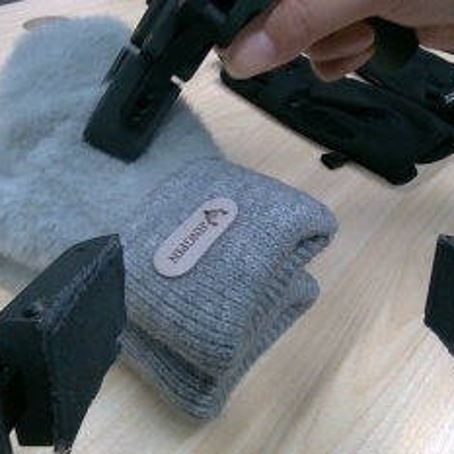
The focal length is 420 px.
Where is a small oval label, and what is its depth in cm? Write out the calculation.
Pixel: (193, 234)
Edges: (158, 273), (231, 200)
Size in the image = √((231 − 158)² + (273 − 200)²) = 103 px
Actual size ≈ 3.6 cm
Depth = focal length × actual size ÷ size in the image = 420 × 3.6 ÷ 103 = 14.7 cm
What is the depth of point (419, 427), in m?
0.171
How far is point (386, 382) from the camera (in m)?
0.184
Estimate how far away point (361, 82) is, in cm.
35.3
